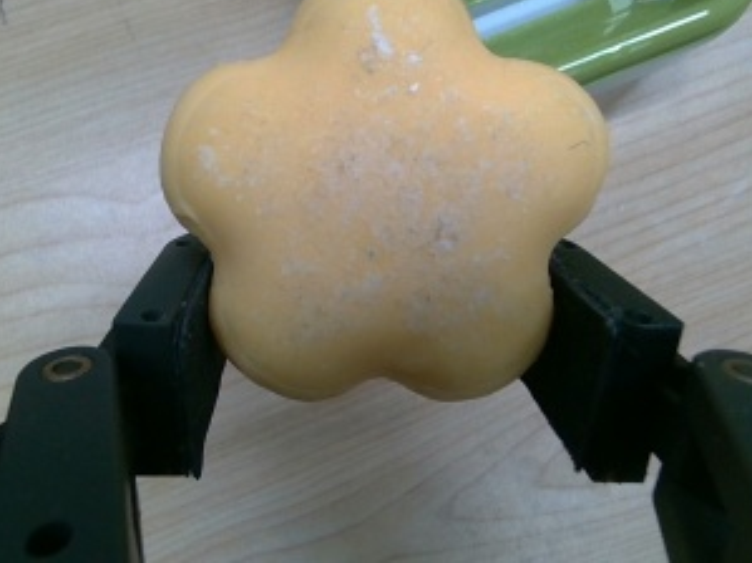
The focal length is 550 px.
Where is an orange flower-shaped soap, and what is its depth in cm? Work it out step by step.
Position in the image: (383, 162)
Edges: (207, 73), (544, 331)
Size in the image = sqrt((544 - 207)**2 + (331 - 73)**2) = 424 px
True size ~ 6.2 cm
Depth = focal length * true size / size in the image = 550 * 6.2 / 424 = 8.0 cm
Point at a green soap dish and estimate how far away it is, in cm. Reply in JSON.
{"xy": [592, 16], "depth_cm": 14.4}
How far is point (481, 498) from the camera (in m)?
0.16
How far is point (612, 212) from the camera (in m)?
0.16
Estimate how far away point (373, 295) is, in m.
0.08
